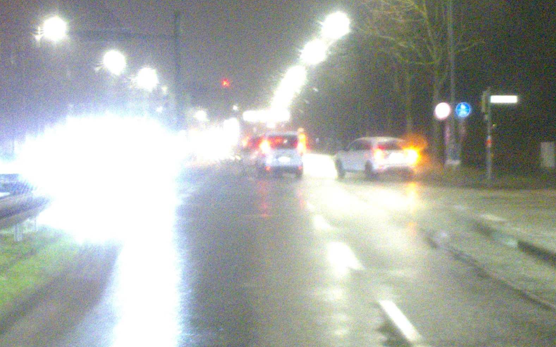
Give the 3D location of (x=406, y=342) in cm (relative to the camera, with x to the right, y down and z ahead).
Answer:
(100, 130, 940)

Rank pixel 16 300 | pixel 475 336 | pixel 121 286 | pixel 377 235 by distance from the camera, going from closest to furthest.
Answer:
pixel 475 336, pixel 16 300, pixel 121 286, pixel 377 235

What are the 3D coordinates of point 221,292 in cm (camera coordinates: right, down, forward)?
(-57, 119, 1215)

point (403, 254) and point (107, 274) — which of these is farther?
point (403, 254)

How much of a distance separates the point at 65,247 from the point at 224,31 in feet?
92.0

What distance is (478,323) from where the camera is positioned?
10348mm

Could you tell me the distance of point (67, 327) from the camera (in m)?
10.1

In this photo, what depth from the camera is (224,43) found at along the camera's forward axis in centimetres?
4201

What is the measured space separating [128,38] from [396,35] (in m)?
15.8

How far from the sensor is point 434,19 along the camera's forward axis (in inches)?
2278

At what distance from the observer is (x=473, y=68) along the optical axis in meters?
52.6

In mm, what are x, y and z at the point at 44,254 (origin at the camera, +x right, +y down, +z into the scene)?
(-2671, 923, 13826)

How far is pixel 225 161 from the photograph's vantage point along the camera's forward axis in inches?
1664

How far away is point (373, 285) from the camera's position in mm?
12996

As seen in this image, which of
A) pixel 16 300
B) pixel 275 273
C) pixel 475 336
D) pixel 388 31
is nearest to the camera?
pixel 475 336

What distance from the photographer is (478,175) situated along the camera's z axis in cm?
4896

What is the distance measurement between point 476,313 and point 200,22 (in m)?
32.1

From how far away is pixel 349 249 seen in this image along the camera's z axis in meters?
17.0

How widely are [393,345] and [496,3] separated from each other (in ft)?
157

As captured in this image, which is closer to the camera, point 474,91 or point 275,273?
point 275,273

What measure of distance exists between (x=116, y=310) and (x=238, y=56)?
103 feet

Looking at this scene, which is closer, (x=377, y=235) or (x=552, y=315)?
(x=552, y=315)

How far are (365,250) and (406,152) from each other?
91.1 ft
